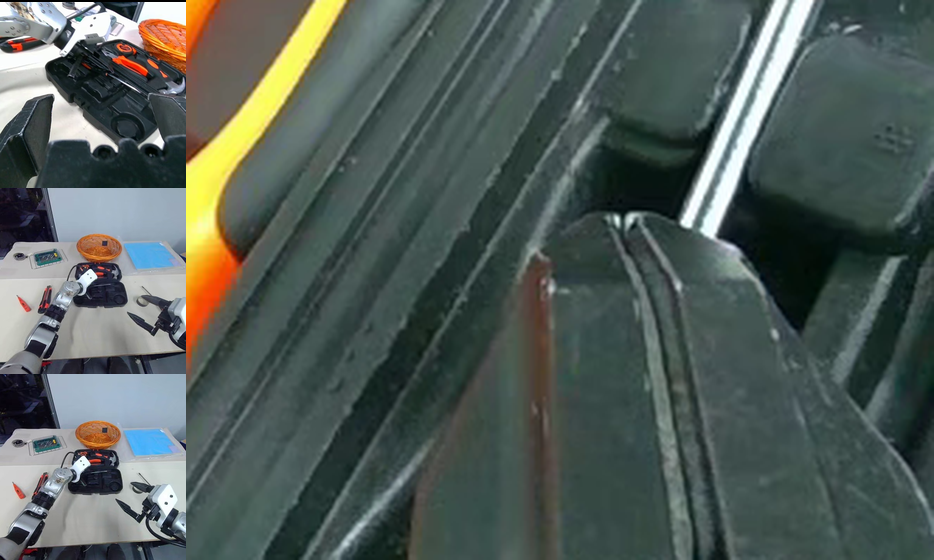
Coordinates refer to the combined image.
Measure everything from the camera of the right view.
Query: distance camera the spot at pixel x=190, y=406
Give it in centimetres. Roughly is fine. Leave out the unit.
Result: 11
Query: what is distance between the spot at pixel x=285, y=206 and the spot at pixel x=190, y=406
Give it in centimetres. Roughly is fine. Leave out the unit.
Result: 2
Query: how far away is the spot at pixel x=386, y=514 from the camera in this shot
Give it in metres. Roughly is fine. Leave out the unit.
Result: 0.10
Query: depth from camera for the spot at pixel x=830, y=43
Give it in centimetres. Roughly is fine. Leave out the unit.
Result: 10
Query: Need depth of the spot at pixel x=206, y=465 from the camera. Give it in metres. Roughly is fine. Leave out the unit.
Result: 0.10
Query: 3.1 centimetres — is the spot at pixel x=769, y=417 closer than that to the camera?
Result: No
